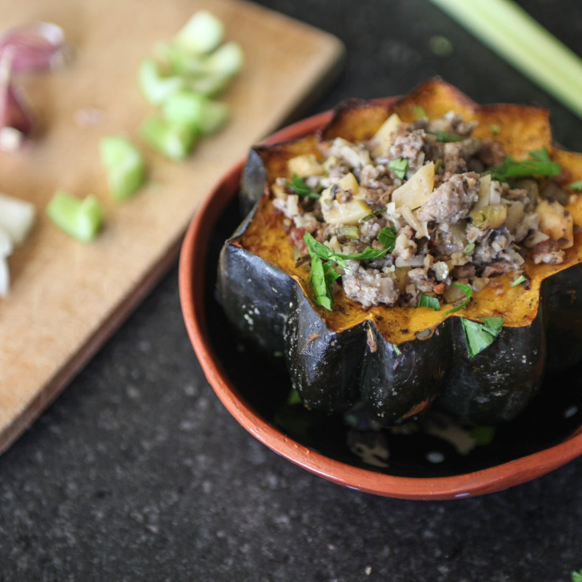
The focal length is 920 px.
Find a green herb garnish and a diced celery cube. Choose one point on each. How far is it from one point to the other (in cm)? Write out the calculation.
Green herb garnish: pixel (326, 269), depth ~ 28.4 cm
Diced celery cube: pixel (196, 111), depth ~ 41.1 cm
Offset in the image plane ~ 9.1 cm
Depth offset = 41.1 - 28.4 = 12.7 cm
Distance = sqrt(offset in the image plane**2 + depth offset**2) = sqrt(9.1**2 + 12.7**2) = 15.6 cm
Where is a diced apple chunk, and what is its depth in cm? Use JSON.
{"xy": [345, 211], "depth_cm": 28.8}
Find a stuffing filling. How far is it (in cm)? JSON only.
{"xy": [420, 211], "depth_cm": 28.2}
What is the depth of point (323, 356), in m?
0.281
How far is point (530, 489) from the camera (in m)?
0.328
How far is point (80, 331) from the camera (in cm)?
36.0
